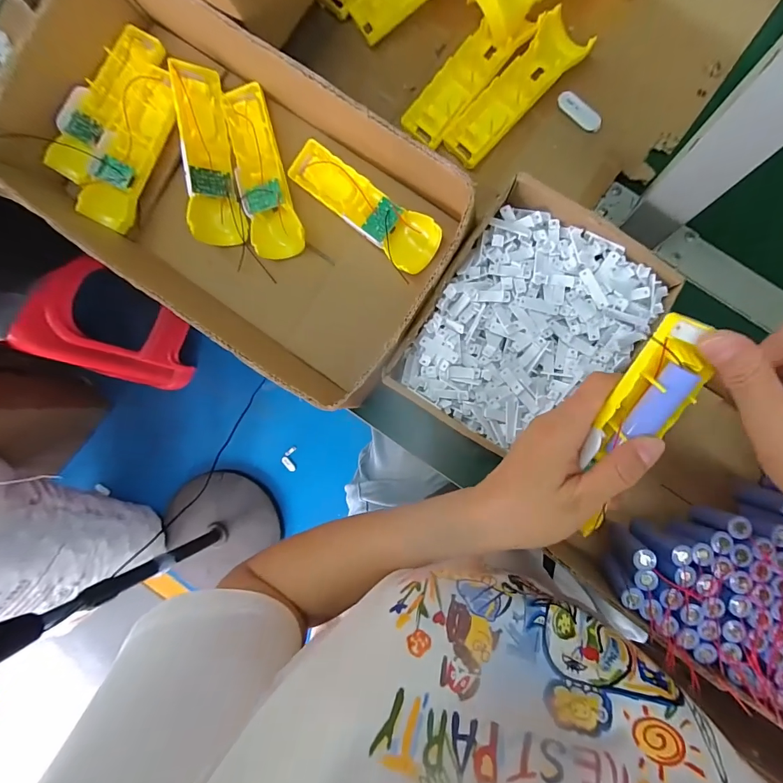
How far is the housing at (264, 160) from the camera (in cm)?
38.4
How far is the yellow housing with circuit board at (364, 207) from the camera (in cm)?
37.3
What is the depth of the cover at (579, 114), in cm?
38.4
